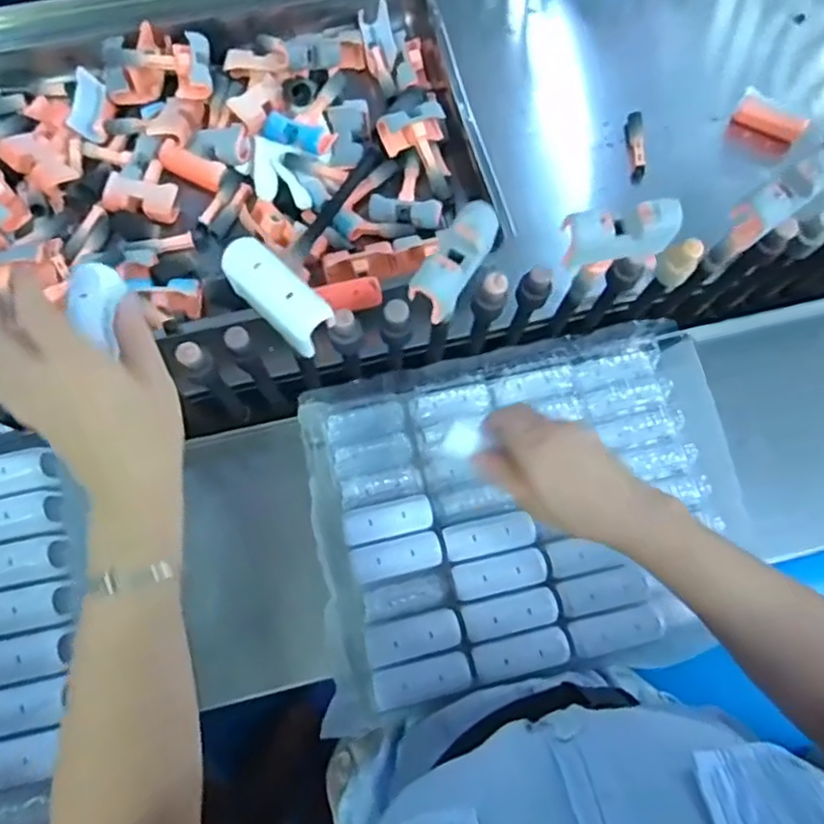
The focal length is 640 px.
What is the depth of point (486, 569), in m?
0.530
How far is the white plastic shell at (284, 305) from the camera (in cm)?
39.9
